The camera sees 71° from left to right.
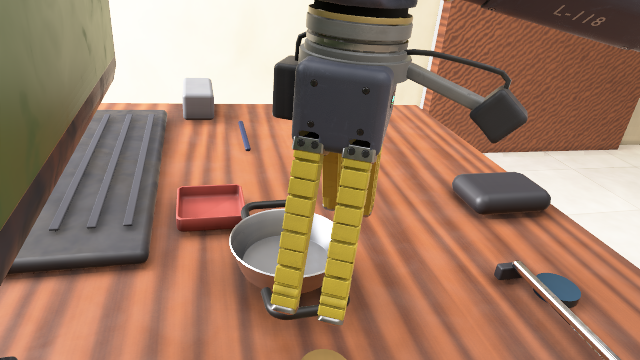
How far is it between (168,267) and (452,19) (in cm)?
235.6

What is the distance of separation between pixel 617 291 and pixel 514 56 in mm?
2428

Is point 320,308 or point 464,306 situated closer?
point 320,308

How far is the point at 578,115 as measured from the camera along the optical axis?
116.92 inches

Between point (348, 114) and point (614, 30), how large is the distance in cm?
16.9

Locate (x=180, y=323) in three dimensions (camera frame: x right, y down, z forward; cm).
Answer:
(-13.1, 13.4, 41.9)

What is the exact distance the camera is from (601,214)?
2.298 m

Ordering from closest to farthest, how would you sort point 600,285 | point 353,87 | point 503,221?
point 353,87 → point 600,285 → point 503,221

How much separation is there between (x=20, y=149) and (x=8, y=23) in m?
0.042

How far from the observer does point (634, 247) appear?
2.040 meters

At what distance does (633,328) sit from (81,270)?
58.1 cm

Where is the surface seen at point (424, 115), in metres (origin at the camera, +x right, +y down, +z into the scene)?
(0.246, -0.152, 1.054)

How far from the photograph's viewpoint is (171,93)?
233.2 cm

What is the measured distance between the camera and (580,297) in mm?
504

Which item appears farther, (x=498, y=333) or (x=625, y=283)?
(x=625, y=283)

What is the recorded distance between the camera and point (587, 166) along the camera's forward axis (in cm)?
286.8

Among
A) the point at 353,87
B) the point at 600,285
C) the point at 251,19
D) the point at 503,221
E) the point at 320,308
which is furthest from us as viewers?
the point at 251,19

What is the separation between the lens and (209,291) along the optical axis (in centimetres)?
46.1

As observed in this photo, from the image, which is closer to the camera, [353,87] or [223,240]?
[353,87]

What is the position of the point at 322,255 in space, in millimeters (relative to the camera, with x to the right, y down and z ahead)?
(3, 84, 497)

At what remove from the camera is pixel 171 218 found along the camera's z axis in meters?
0.574

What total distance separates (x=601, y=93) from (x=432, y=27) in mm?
1311

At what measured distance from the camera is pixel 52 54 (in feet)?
0.630
